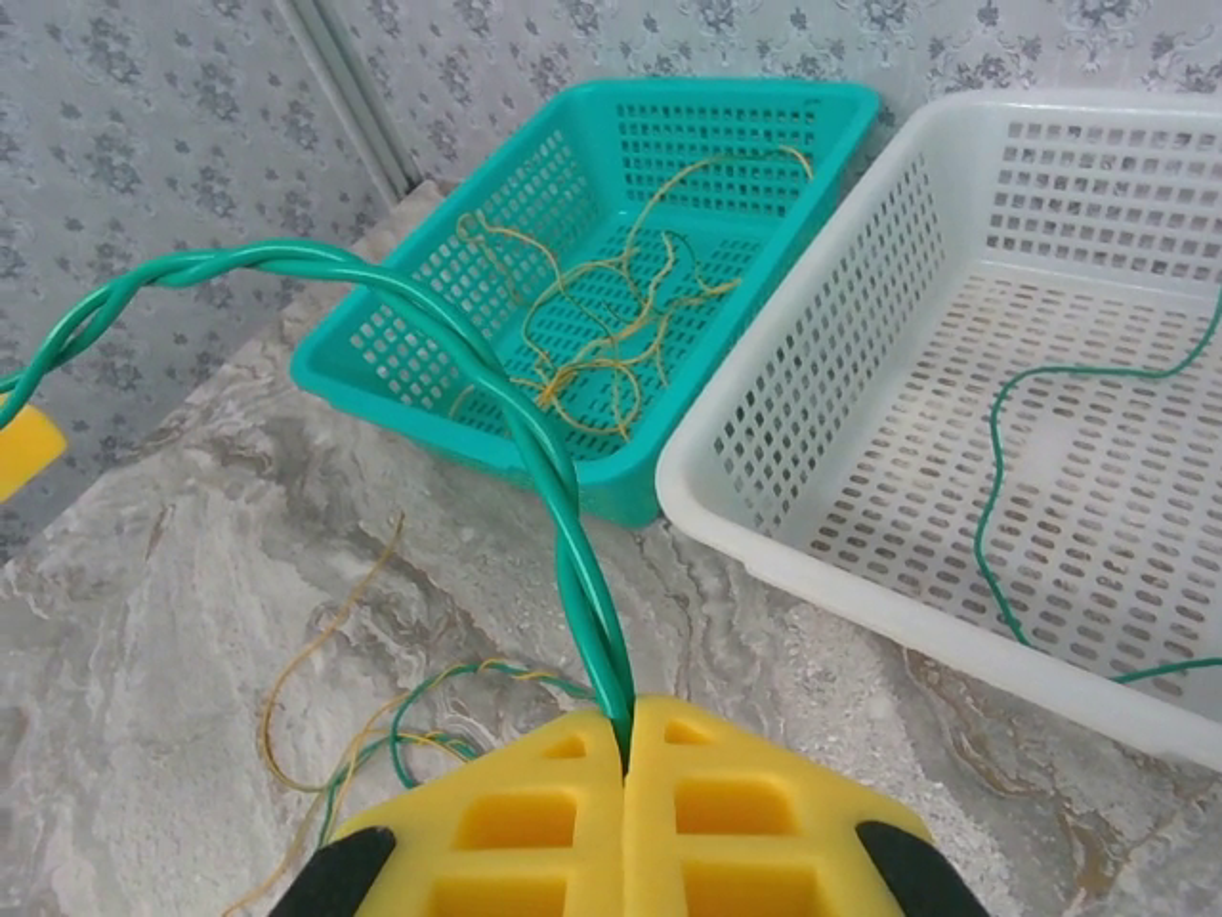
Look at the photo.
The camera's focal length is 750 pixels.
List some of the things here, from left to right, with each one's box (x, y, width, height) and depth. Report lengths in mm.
- thin green wire: [0, 241, 636, 527], 93 mm
- teal plastic basket: [290, 78, 588, 447], 614 mm
- yellow wire: [456, 145, 357, 296], 545 mm
- white plastic basket: [657, 94, 565, 676], 423 mm

